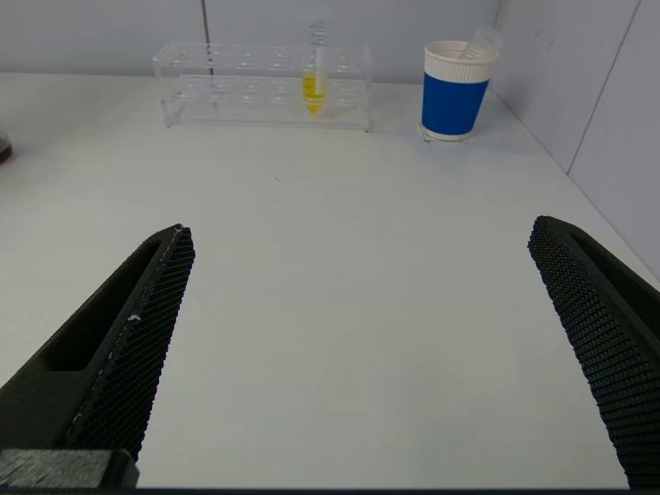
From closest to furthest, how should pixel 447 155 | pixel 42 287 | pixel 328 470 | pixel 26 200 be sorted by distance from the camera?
pixel 328 470, pixel 42 287, pixel 26 200, pixel 447 155

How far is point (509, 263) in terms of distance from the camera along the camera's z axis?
34.1 cm

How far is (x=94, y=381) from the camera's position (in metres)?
0.074

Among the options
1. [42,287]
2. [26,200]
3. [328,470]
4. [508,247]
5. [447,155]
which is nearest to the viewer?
[328,470]

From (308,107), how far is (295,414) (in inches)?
14.84

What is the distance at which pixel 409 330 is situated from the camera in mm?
283

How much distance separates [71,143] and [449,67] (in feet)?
1.321

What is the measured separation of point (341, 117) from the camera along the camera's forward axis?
1.737 feet

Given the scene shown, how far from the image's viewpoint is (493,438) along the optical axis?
0.747 feet

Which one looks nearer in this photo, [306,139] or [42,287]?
[42,287]

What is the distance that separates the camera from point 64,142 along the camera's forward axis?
18.71 inches

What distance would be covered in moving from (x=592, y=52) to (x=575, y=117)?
0.059 metres

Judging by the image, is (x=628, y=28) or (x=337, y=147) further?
(x=337, y=147)

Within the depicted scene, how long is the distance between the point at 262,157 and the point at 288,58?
10.53 inches

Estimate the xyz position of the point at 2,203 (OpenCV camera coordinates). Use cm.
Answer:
(-28.0, -3.8, 37.9)

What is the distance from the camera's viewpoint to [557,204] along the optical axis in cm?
41.2

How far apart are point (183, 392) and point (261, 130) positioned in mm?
342

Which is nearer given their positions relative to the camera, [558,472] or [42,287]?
[558,472]

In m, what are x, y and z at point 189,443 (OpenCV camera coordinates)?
(-0.069, 0.097, 0.219)

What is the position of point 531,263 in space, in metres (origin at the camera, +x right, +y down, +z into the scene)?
(0.153, 0.012, 0.341)

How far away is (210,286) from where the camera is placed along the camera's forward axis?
30.9cm

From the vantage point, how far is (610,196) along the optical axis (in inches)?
15.39

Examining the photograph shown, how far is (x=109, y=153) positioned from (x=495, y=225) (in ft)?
1.250
